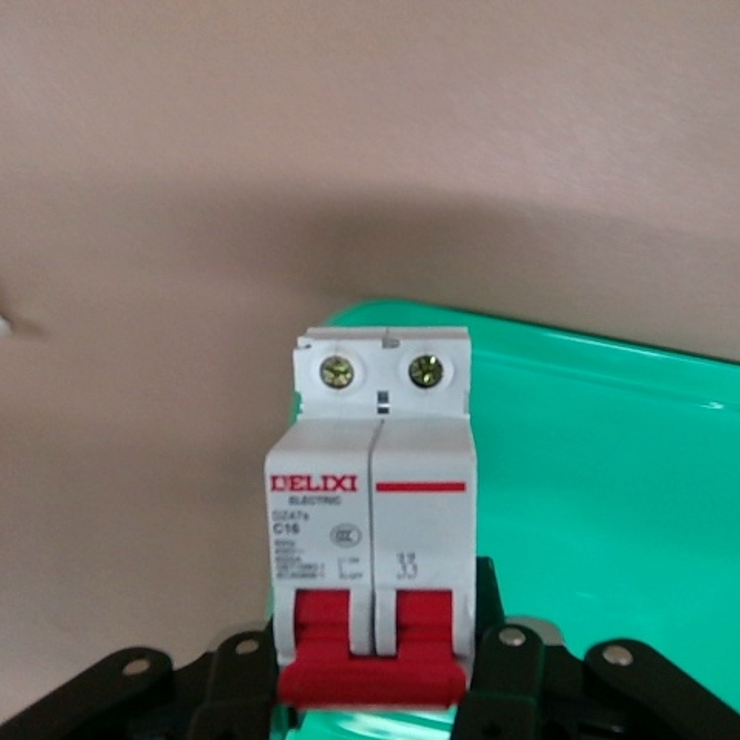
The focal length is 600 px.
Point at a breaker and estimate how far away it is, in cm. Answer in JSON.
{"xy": [373, 469], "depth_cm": 10.0}
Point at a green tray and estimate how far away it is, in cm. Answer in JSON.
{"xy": [705, 509], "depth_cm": 26.0}
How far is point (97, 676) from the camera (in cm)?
10.5
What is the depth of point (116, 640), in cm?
30.9
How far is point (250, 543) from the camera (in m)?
0.284
